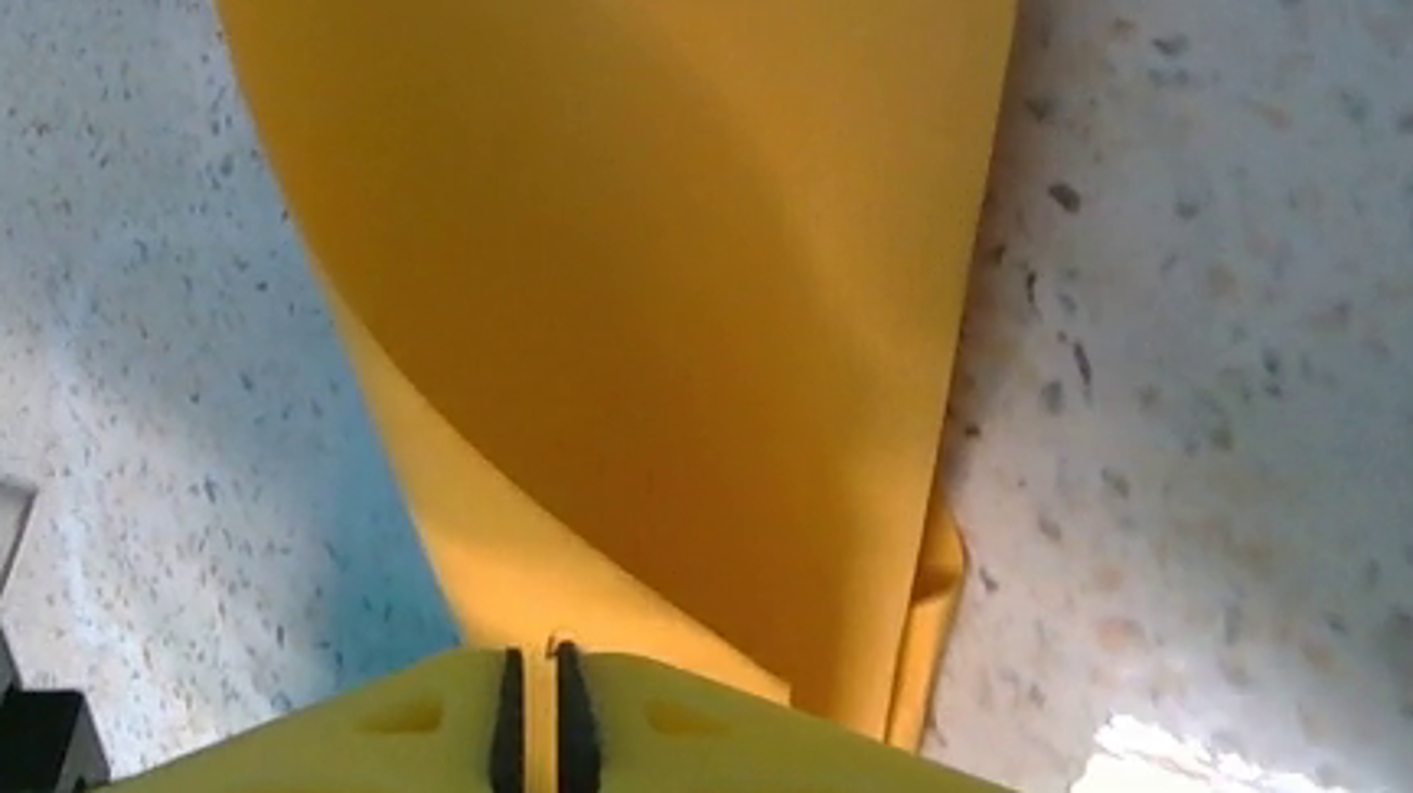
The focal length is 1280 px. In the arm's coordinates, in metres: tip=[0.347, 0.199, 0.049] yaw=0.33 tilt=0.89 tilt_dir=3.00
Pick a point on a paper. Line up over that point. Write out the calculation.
Paper: pixel (624, 102)
Where the gripper would land: (829, 589)
Error right in the image: about -0.022 m
Error up in the image: about 0.044 m
Image right, in the arm's axes = (cos(yaw), sin(yaw)) = (cos(0.33), sin(0.33)) = (0.946, 0.324)
Image up, in the arm's axes = (-sin(yaw), cos(yaw)) = (-0.324, 0.946)
Move = error right * image right + error up * image up = -0.022 * (0.946, 0.324) + 0.044 * (-0.324, 0.946) = (-0.035, 0.034) m
New position = tip + move = (0.347, 0.199) + (-0.035, 0.034) = (0.312, 0.233) m
Distance to move = sqrt((-0.035)^2 + 0.034^2) = 0.049 m
Lined up to begin with (within 0.02 m)? 0.049 >= 0.02, so no
